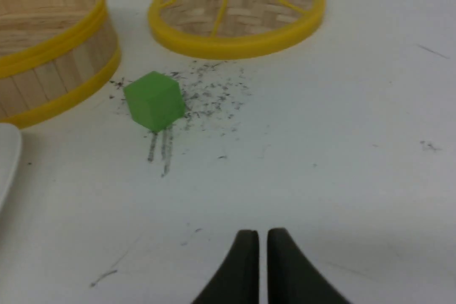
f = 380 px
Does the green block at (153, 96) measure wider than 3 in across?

no

